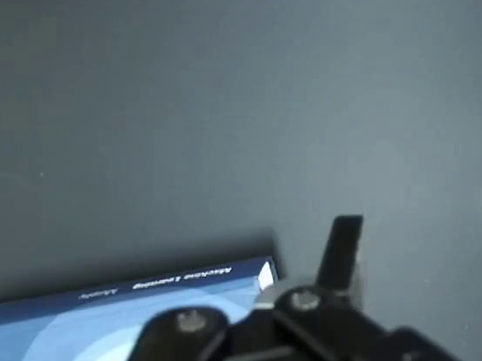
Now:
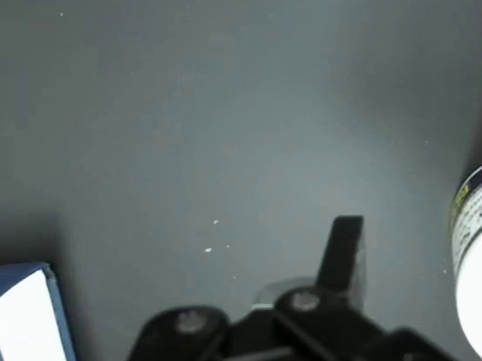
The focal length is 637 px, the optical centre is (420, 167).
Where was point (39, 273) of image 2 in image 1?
[267, 263]
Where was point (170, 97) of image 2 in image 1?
[334, 160]
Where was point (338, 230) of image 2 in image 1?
on the gripper
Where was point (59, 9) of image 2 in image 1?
[274, 119]
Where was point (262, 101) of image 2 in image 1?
[383, 158]
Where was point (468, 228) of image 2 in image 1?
out of view
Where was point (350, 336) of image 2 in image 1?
on the gripper
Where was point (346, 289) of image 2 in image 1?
on the gripper
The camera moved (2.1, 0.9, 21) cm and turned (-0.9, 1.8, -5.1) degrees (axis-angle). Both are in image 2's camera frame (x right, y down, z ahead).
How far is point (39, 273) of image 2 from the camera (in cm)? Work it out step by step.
Match in image 1: (267, 263)
Lens distortion: small
Without the rotation = (267, 263) rotated by (0.9, -1.8, 5.1) degrees = (238, 239)
Disparity in x = 238 - 39 = 199 px
Pixels from centre = 238 - 420 = -182 px
Depth = (focal length × move right - pixels from centre × move ahead) / disparity = (637 × 2.1 - (-182) × 21) / 199 = (1337.7 - (-3822)) / 199 = 5159.7 / 199 = 25.9 cm
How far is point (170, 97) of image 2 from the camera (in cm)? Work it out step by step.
Match in image 1: (334, 160)
Lens distortion: small
Without the rotation = (334, 160) rotated by (0.9, -1.8, 5.1) degrees = (315, 141)
Disparity in x = 315 - 170 = 145 px
Pixels from centre = 315 - 420 = -105 px
Depth = (focal length × move right - pixels from centre × move ahead) / disparity = (637 × 2.1 - (-105) × 21) / 145 = (1337.7 - (-2205)) / 145 = 3542.7 / 145 = 24.4 cm
